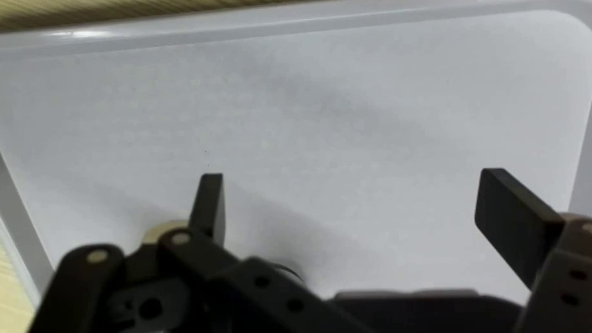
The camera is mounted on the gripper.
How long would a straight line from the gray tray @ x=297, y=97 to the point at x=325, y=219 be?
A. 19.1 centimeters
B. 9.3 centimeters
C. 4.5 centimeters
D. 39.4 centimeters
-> B. 9.3 centimeters
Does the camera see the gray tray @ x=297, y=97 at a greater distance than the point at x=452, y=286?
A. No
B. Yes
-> A. No
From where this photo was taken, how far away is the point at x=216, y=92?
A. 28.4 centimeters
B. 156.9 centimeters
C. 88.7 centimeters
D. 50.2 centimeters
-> A. 28.4 centimeters
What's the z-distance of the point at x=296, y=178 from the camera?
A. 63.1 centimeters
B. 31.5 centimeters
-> B. 31.5 centimeters
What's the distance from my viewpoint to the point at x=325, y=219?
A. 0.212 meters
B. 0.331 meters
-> B. 0.331 meters
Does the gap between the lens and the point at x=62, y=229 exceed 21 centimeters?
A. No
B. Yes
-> B. Yes
